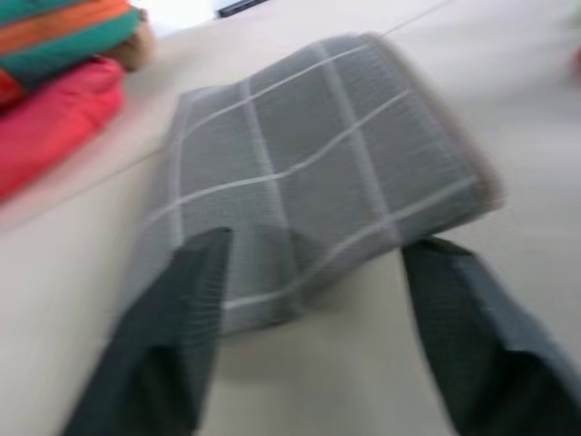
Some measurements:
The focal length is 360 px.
depth at the pouch at <318, 173> (mm): 129
Euclidean distance point <120, 330> to the pouch at <318, 173> (mm): 85
camera range to point <246, 218> (mm): 137
point <234, 193> depth (from camera) (mm): 147
direct distance point <246, 218>–point <364, 117> (mm): 57
deeper of point <364, 117> and point <120, 330>: point <364, 117>
